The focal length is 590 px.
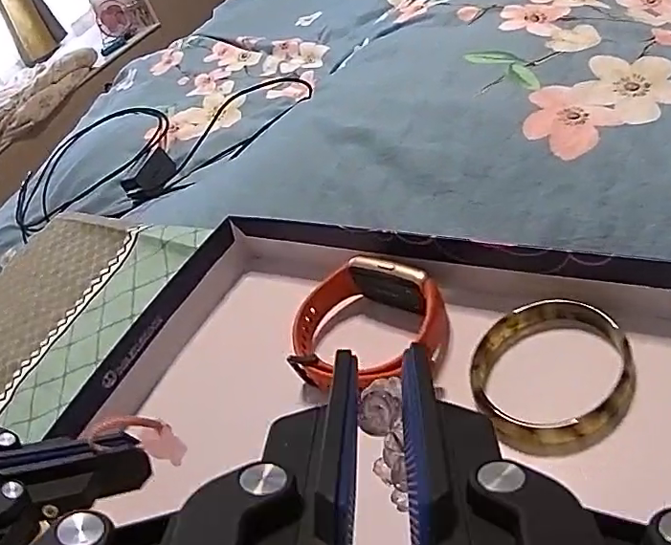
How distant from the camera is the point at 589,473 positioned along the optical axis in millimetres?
177

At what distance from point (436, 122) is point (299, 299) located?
0.240 m

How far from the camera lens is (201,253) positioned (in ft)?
1.029

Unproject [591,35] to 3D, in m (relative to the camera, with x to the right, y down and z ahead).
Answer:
(0.241, -0.222, 0.486)

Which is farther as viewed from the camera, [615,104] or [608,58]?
[608,58]

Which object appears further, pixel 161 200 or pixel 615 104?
pixel 161 200

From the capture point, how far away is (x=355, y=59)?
62.1cm

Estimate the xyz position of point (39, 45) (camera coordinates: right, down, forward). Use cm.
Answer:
(-129.9, -94.8, 217.7)

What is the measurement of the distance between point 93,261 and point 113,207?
341 millimetres

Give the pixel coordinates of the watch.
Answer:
[372, 317]

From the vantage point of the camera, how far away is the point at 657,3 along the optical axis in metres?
0.537

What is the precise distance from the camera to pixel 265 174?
53.1 centimetres

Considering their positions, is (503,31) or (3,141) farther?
(3,141)

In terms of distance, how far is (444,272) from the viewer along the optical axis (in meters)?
0.253

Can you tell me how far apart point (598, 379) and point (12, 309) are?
41.5 centimetres

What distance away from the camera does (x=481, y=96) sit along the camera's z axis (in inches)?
18.17

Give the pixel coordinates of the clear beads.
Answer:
[381,406]

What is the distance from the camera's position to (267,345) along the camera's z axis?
0.929 feet

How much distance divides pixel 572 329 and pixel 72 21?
8.983 ft
